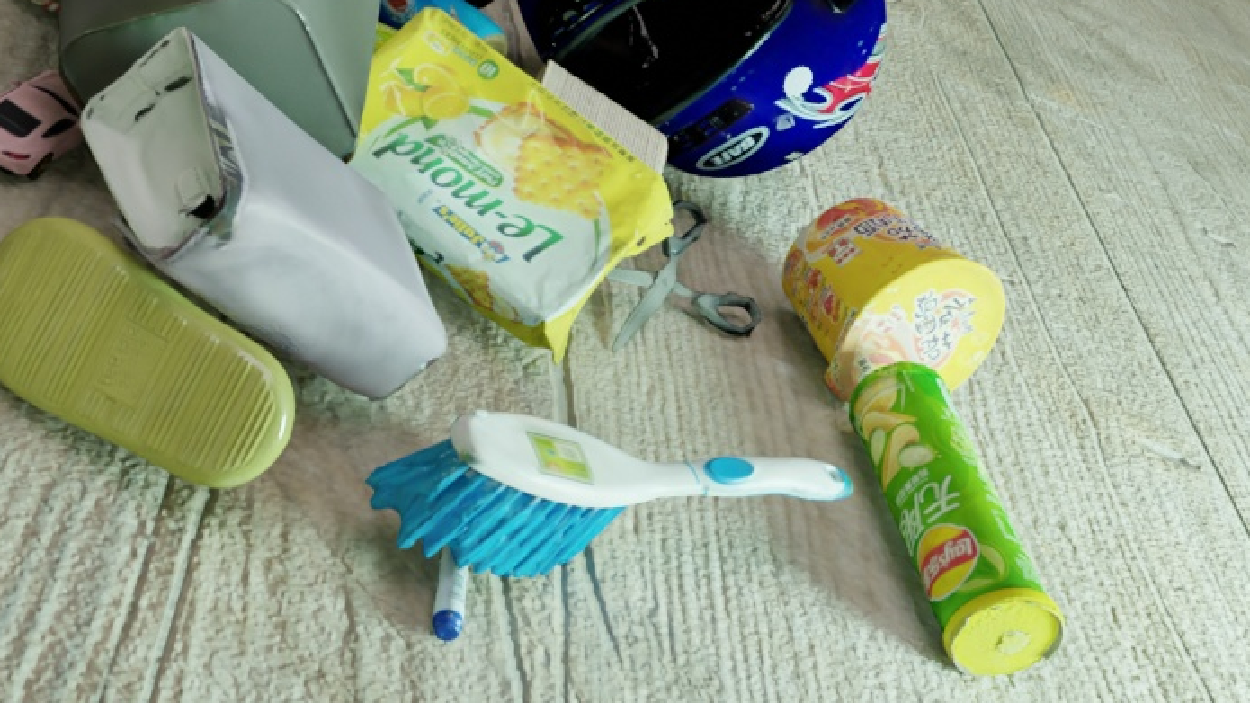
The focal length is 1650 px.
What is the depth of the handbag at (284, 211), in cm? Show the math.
Edges: (102, 89), (429, 365)
Physical size across the line of sight ≈ 23.8 cm
Apparent size = √((429 - 102)² + (365 - 89)²) = 428 px
Depth = focal length · physical size / apparent size = 1650 · 23.8 / 428 = 91.8 cm
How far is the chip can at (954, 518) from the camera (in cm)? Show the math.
Edges: (871, 371), (1024, 669)
Physical size across the line of sight ≈ 21.8 cm
Apparent size = √((1024 - 871)² + (669 - 371)²) = 335 px
Depth = focal length · physical size / apparent size = 1650 · 21.8 / 335 = 107.4 cm
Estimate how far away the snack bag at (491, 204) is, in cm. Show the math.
Edges: (380, 27), (661, 241)
Physical size across the line of sight ≈ 23.9 cm
Apparent size = √((661 - 380)² + (241 - 27)²) = 353 px
Depth = focal length · physical size / apparent size = 1650 · 23.9 / 353 = 111.7 cm
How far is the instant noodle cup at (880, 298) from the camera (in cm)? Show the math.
Edges: (785, 295), (1004, 295)
Physical size across the line of sight ≈ 16.1 cm
Apparent size = 1004 - 785 = 219 px
Depth = focal length · physical size / apparent size = 1650 · 16.1 / 219 = 121.3 cm
